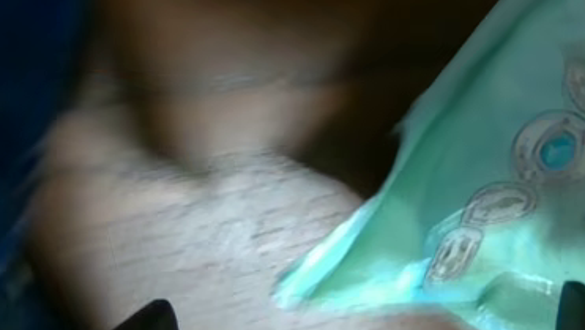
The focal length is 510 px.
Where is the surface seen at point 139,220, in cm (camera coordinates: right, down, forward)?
(-3.6, 1.3, 13.0)

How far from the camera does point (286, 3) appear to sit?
109mm

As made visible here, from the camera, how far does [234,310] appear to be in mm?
144

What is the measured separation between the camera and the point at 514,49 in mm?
111

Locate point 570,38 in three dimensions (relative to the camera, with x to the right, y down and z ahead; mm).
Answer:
(64, -29, 110)

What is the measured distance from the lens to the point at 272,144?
12.3 centimetres

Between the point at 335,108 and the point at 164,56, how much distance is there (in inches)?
1.54

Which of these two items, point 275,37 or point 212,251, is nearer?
point 275,37

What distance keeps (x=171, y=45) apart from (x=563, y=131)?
91 millimetres

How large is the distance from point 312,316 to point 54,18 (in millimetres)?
99

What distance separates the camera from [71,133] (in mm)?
119

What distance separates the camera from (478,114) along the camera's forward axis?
0.12m

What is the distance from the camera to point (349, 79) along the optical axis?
0.12m

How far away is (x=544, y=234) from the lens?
0.12 metres

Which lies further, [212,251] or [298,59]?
[212,251]

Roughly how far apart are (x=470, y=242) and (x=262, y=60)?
0.07 meters

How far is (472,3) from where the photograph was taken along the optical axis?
4.35 inches

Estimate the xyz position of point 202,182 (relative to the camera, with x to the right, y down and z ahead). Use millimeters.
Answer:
(-21, 4, 126)

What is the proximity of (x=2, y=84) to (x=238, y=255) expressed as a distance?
6.9 cm

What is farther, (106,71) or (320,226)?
(320,226)

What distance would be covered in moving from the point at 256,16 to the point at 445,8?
0.04m
